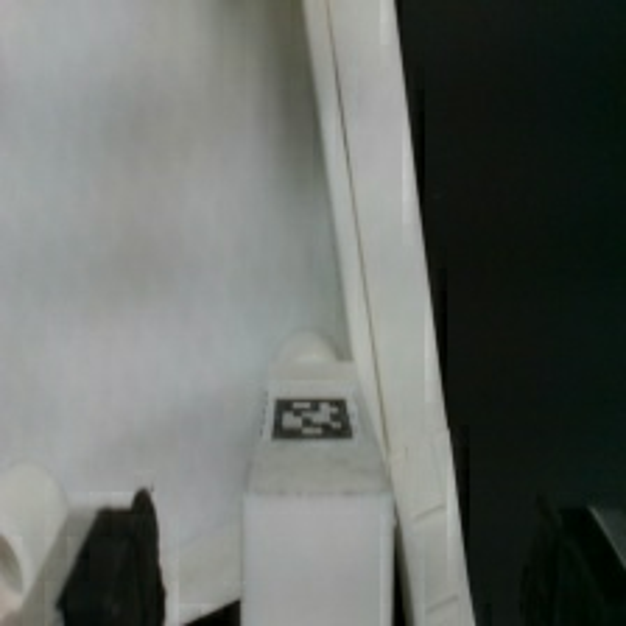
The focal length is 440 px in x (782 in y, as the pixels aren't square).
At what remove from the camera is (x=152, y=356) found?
0.563ft

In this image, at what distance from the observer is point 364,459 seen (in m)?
0.101

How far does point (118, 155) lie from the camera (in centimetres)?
16.4

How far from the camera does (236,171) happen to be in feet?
0.546

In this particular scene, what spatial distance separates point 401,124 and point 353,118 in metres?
0.015

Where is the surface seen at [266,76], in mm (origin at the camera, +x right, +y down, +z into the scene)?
(-19, -48, 163)

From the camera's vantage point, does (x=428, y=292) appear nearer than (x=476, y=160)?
Yes

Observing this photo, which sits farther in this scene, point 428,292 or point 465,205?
point 465,205

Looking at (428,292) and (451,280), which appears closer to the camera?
(428,292)

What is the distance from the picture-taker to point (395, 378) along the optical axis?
15.1cm

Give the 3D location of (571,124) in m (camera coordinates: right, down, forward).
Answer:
(0.098, -0.040, 0.171)

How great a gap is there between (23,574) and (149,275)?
0.250ft

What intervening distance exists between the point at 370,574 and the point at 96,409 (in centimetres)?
12.7

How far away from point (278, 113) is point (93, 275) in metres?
0.078

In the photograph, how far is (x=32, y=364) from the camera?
170 mm

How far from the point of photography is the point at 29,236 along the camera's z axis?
0.543 feet

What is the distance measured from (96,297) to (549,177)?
6.95 inches

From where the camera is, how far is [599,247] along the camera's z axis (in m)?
0.176

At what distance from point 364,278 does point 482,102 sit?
0.212 ft

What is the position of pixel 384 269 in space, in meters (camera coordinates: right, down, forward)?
(0.022, -0.007, 0.147)

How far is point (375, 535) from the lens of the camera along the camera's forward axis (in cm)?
9.0
